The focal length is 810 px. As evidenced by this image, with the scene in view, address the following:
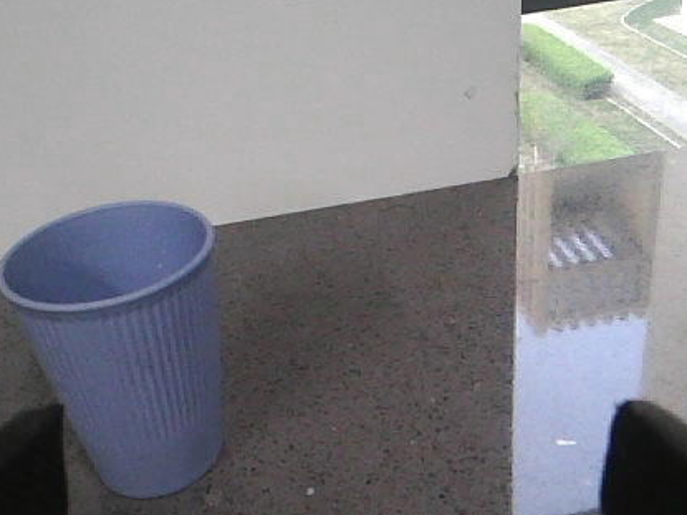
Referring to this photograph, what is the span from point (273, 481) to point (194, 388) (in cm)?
5.8

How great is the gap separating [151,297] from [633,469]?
0.677 feet

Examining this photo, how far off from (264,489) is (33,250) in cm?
13.7

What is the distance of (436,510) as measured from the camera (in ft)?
1.074

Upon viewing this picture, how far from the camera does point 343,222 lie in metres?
0.538

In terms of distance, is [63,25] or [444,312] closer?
[444,312]

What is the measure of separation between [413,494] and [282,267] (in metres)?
0.198

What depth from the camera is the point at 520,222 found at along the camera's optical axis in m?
0.517

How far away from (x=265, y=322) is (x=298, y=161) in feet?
0.450

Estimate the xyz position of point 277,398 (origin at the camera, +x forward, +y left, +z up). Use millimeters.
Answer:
(394, 32, -68)

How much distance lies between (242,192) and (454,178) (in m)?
0.149

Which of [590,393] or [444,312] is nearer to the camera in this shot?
[590,393]

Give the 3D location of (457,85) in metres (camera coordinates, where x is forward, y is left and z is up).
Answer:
(0.534, -0.076, 0.114)

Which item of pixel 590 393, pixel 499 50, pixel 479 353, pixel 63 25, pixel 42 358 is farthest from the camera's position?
pixel 499 50

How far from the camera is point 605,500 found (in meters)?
0.117

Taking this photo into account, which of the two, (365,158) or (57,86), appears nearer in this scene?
(57,86)

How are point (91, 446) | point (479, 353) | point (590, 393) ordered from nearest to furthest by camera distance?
1. point (91, 446)
2. point (590, 393)
3. point (479, 353)

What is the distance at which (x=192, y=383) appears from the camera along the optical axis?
1.049ft

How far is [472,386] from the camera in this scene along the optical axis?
39.0 cm

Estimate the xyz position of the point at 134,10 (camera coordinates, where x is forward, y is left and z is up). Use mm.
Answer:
(488, 126, 149)

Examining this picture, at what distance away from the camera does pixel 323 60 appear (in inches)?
20.13

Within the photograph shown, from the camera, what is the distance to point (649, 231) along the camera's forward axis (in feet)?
1.637

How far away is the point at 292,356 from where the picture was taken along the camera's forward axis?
42.1cm
